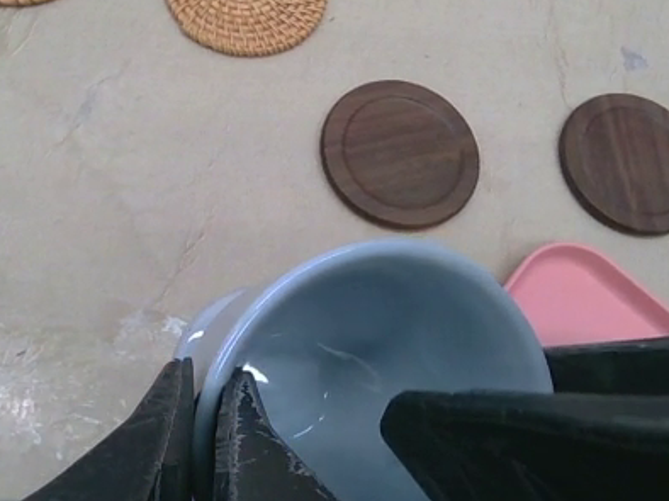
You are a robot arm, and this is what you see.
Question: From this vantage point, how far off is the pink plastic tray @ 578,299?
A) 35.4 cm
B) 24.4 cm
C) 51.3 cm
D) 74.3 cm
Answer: A

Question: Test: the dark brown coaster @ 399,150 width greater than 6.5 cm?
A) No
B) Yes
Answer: B

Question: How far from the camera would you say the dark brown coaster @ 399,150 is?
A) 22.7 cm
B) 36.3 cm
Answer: B

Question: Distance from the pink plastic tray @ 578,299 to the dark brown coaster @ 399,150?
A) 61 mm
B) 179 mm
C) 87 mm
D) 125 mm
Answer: D

